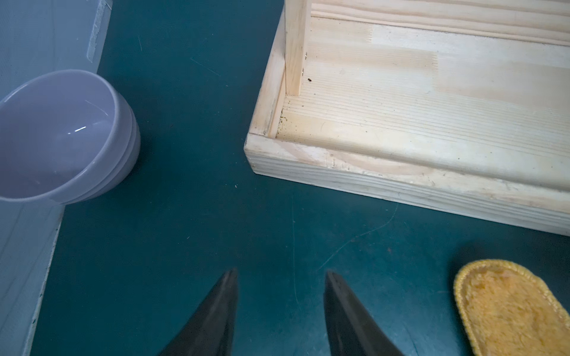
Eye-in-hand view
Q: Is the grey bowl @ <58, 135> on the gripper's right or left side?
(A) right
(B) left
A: B
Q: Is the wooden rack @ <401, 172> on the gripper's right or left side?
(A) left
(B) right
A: B
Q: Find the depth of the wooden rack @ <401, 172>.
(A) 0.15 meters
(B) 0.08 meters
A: A
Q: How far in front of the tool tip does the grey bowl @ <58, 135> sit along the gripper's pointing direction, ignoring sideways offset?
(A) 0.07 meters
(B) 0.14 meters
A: B
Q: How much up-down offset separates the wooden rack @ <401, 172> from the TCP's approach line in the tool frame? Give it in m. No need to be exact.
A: up by 0.02 meters
